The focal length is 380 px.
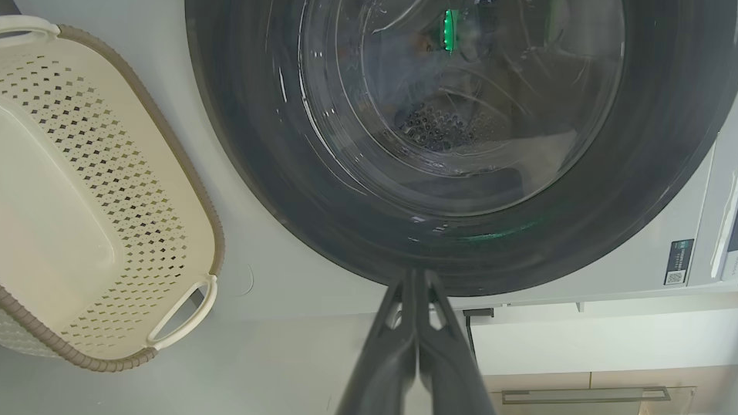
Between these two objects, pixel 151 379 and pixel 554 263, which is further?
pixel 151 379

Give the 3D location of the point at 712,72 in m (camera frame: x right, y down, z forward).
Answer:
(0.276, -0.110, 0.276)

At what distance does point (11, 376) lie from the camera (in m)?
0.377

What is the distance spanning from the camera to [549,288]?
39.6 cm

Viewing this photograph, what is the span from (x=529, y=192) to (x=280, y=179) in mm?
257

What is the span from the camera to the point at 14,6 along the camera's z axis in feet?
1.279

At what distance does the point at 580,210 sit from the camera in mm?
352

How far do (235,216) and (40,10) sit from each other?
261 millimetres

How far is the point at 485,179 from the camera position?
39.6cm

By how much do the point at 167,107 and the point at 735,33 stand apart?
49.9 centimetres

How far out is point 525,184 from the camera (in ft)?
1.258

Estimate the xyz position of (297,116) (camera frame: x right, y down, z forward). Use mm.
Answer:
(-67, -86, 378)

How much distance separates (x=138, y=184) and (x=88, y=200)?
0.194ft

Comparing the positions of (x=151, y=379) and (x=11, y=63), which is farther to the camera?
(x=151, y=379)

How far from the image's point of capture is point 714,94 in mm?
280

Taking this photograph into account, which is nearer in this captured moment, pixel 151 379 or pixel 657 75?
pixel 657 75

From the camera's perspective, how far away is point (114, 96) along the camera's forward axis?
14.63 inches

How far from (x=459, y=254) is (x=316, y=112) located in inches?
7.98

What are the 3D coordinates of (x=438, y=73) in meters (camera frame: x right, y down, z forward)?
(0.069, -0.131, 0.374)

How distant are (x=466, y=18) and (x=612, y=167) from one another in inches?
7.68

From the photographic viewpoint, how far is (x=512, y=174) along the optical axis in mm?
386
